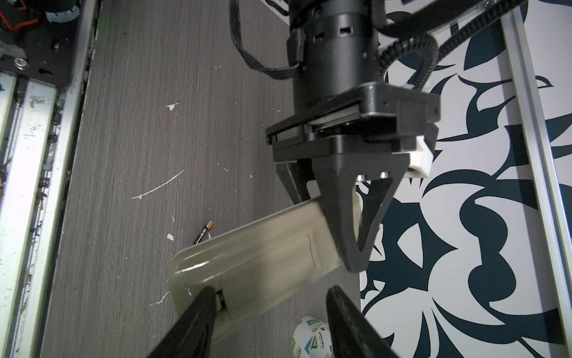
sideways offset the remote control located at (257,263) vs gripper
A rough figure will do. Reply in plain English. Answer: Best guess: 7 mm to the left.
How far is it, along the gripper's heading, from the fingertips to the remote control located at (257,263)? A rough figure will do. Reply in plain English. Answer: 14 mm.
